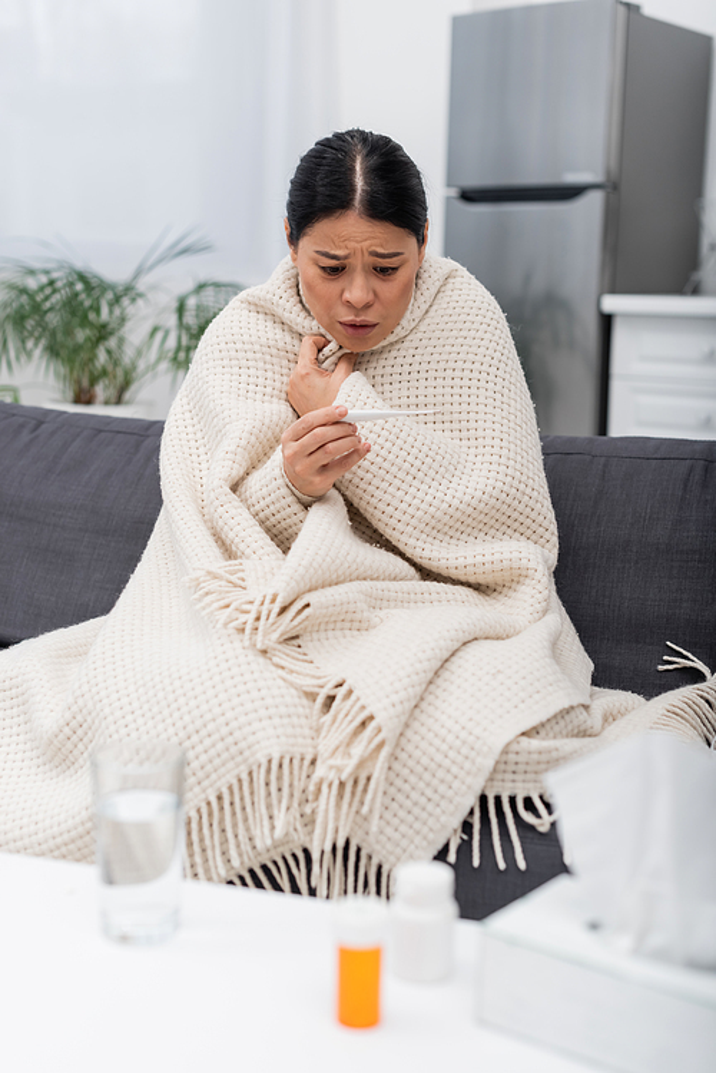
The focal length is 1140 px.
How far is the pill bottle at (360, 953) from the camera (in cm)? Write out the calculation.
Edge pixels: (362, 896), (352, 1027)
Real span ≈ 8.2 cm
Apparent span = √((362 - 352)² + (1027 - 896)²) = 131 px
Depth = focal length · real span / apparent span = 1140 · 8.2 / 131 = 71.4 cm
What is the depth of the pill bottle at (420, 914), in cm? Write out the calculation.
Edge pixels: (424, 860), (424, 982)
Real span ≈ 8.0 cm
Apparent span = 982 - 860 = 122 px
Depth = focal length · real span / apparent span = 1140 · 8.0 / 122 = 74.8 cm
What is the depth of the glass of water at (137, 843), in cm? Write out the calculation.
Edge pixels: (137, 743), (137, 945)
Real span ≈ 14.1 cm
Apparent span = 945 - 743 = 202 px
Depth = focal length · real span / apparent span = 1140 · 14.1 / 202 = 79.6 cm
